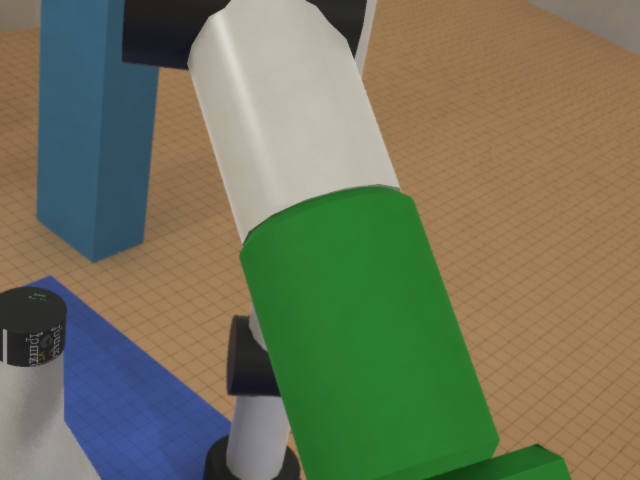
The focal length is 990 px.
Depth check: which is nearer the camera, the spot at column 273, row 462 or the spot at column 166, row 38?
the spot at column 166, row 38
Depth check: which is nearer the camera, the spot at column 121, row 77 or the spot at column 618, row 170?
the spot at column 121, row 77
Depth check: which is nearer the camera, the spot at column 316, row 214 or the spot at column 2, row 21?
the spot at column 316, row 214
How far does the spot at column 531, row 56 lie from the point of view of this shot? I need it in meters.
3.46 m
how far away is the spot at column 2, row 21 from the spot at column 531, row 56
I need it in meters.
1.77 m
